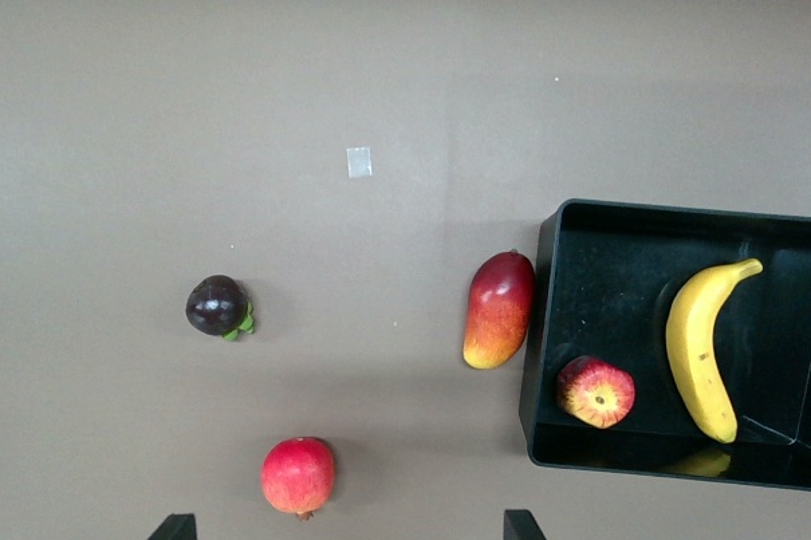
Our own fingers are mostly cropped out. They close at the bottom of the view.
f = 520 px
Q1. so is the red apple @ (594, 391) left of the tool tip or what
a. Yes
b. No
A1. b. No

Q2. Give the along-axis distance from the fingertip plane to the red apple @ (594, 391).
a. 33 cm
b. 80 cm
c. 51 cm
d. 21 cm
A2. a. 33 cm

